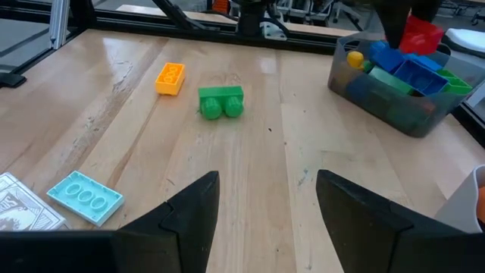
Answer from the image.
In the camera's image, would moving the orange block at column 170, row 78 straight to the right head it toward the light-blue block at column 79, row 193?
no

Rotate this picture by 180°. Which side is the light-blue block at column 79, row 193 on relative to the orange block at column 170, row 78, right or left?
right

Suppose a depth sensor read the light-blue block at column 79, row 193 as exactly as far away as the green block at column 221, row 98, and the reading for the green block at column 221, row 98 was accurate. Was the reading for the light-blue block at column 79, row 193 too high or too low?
too high

